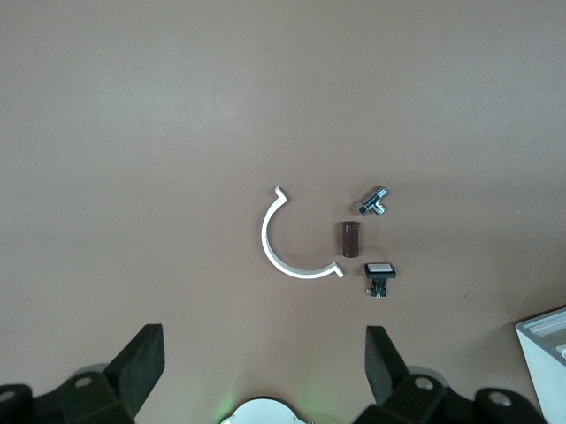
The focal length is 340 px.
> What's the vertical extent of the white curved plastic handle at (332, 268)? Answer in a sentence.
It's 2.3 cm tall.
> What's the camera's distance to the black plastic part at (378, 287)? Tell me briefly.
Close to 62.8 cm.
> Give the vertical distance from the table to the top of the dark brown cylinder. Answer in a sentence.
It reaches 2.5 cm.
